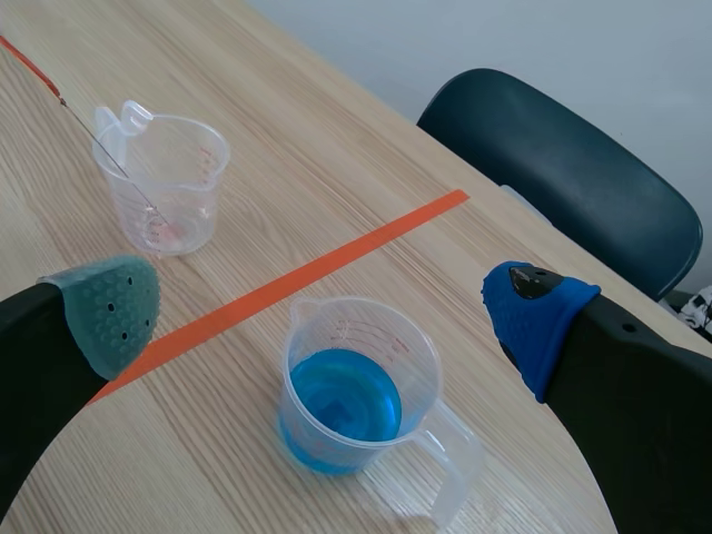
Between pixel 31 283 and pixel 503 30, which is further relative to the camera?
pixel 503 30

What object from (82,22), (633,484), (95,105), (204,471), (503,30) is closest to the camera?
(633,484)

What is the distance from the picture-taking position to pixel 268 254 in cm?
39.8

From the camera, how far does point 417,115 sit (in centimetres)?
119.1

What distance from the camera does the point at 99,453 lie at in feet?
0.847

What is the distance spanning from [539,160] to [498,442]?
43.9cm

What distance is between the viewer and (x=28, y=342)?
7.6cm

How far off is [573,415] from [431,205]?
439 mm

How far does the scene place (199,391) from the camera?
29.9 cm

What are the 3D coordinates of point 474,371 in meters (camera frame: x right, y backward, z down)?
(0.096, -0.374, 0.091)

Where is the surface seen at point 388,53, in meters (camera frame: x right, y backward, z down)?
(0.065, -1.080, -0.526)

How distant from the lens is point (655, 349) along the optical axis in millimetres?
68

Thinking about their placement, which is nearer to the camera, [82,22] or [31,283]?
[31,283]

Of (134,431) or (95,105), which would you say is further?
(95,105)

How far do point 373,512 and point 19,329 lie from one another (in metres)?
0.260

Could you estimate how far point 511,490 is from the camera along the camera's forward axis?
0.313 metres

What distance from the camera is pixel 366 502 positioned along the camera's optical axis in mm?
280

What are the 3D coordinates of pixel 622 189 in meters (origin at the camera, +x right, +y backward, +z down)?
(0.352, -0.585, -0.102)

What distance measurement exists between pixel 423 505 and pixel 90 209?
1.177 feet

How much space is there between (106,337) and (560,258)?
511mm

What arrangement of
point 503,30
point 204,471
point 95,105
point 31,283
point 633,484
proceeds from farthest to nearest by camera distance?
point 503,30 → point 95,105 → point 31,283 → point 204,471 → point 633,484

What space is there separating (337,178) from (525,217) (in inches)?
9.64

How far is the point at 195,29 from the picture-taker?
25.59 inches
